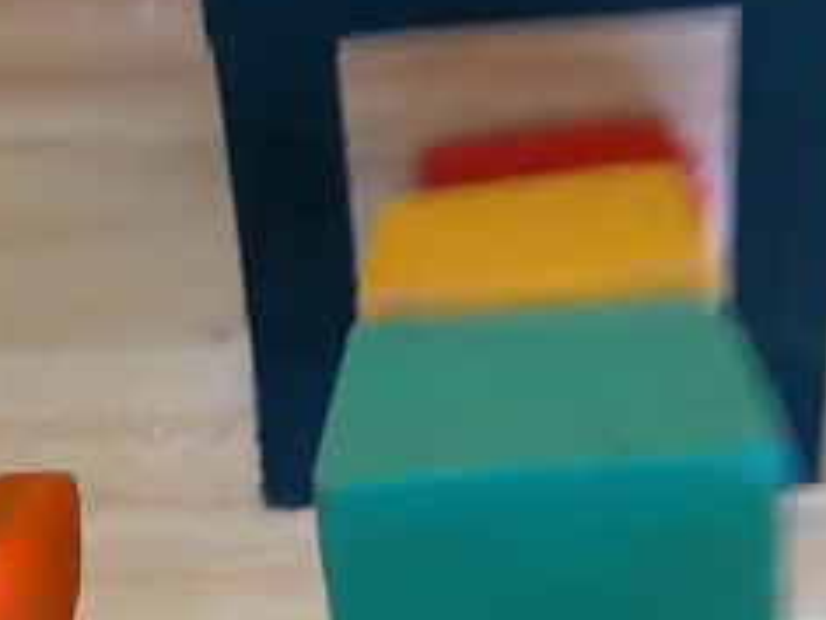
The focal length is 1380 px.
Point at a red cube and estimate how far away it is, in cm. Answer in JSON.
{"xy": [554, 152], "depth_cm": 22.5}
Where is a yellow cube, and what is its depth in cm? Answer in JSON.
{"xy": [537, 239], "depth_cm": 17.7}
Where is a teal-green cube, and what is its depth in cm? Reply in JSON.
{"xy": [554, 551], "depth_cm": 12.6}
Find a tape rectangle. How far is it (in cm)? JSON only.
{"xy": [274, 257], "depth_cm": 23.5}
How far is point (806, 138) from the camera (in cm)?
22.2
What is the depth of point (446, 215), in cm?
19.3
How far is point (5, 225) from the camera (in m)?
0.235
